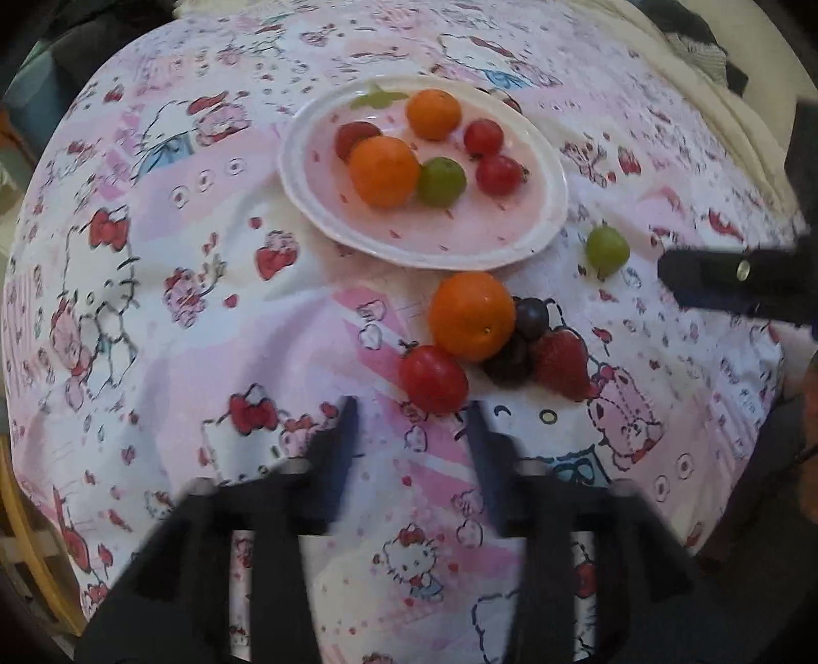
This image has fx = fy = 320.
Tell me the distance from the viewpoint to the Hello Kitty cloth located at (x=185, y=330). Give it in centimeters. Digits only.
13.7
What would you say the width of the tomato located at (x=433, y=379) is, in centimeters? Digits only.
2.7
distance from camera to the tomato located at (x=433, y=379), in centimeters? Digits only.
13.7
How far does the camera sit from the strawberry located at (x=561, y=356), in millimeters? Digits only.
142
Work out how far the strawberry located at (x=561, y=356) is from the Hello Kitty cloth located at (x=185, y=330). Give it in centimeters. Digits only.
19.5
